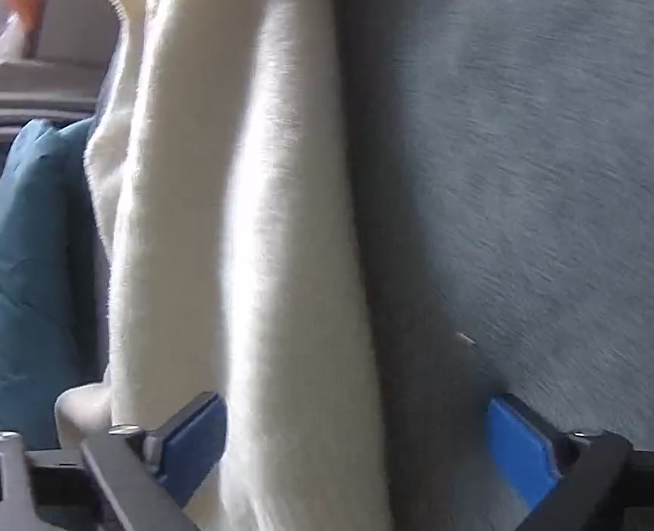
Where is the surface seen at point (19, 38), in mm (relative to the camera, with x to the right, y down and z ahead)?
(-900, -654, 1351)

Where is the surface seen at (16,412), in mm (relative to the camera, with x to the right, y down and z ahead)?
(-391, 182, 609)

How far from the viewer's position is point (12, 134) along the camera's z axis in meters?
1.210

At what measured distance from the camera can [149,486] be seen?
0.250ft

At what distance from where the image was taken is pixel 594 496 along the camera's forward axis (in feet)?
0.221

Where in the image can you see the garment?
(242,204)

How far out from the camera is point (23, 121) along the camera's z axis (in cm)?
123.1

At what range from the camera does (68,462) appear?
8.3 cm

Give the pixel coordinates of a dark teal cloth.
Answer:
(23, 294)

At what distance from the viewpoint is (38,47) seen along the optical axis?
1306mm

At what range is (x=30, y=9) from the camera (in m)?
1.252

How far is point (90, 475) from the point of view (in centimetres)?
8.0
